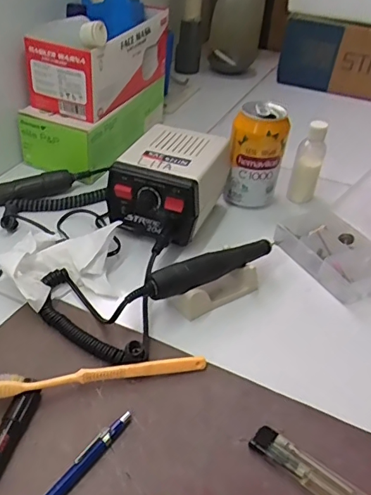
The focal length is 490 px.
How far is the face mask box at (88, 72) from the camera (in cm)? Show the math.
Endpoints: (25, 65), (165, 65)
Real size ≈ 18.6 cm
Apparent size = 165 − 25 = 140 px
Depth = focal length × real size ÷ apparent size = 490 × 18.6 ÷ 140 = 65.1 cm
